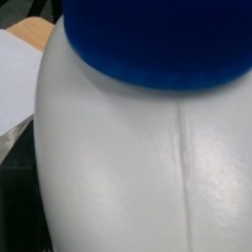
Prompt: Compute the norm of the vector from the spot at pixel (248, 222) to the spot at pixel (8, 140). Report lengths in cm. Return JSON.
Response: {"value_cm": 30.2}

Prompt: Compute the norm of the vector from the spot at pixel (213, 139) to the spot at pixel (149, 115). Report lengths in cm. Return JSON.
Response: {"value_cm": 1.4}

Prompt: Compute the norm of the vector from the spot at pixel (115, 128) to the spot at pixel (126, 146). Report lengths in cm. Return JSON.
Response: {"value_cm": 0.5}

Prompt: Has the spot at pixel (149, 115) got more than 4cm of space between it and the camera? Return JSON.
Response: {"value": true}

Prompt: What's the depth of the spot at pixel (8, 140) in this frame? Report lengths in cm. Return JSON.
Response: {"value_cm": 32.6}

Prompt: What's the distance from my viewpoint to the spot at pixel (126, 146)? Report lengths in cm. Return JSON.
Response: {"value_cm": 6.6}

